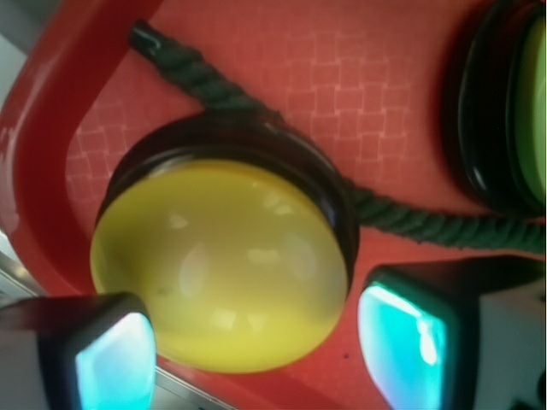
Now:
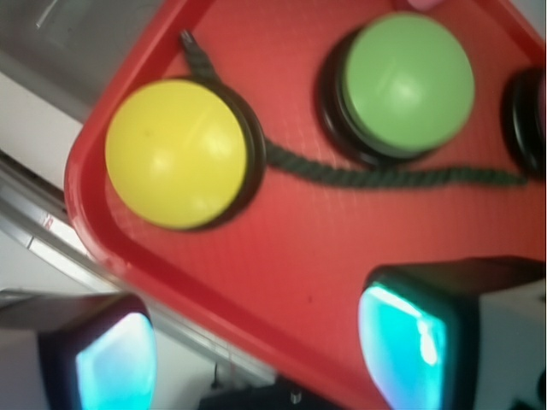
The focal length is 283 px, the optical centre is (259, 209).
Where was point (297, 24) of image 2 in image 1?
out of view
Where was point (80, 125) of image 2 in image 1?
[25, 61]
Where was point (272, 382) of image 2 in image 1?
out of view
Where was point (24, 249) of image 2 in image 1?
out of view
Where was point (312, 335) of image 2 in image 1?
[336, 387]
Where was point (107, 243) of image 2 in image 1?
[68, 272]
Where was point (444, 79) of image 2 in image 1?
out of view
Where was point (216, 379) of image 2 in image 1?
out of view
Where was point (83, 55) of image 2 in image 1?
out of view
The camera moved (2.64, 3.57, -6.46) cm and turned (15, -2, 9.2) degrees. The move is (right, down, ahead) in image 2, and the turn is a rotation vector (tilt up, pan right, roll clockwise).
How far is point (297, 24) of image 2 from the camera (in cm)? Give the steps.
Same point in image 1: out of view, so can't triangulate
Depth ≈ 15.6 cm
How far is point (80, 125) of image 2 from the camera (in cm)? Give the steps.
Same point in image 1: (25, 61)
Lens distortion: too large to triangulate
Depth ≈ 15.6 cm
